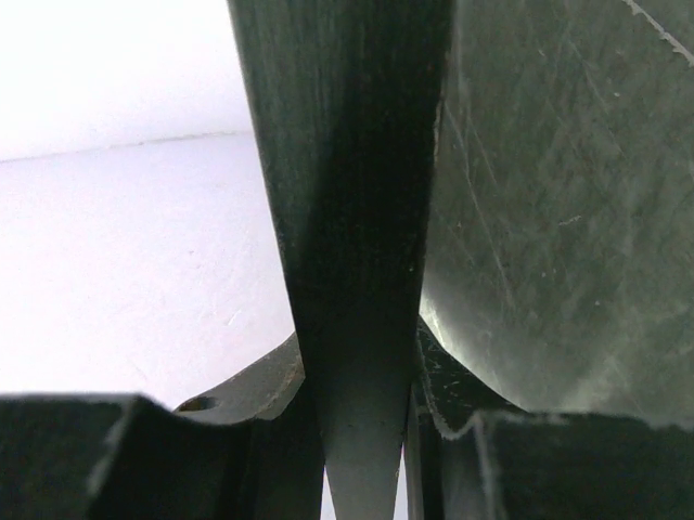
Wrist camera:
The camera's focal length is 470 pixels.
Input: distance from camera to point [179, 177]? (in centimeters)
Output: ~79.8 cm.
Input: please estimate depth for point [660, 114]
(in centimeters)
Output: ~19.9 cm.
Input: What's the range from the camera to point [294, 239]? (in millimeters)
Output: ~69 mm.
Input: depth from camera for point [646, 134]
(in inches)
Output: ~8.2 in.
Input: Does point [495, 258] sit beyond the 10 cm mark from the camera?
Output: Yes.
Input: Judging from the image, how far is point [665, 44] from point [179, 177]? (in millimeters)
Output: ~735 mm.
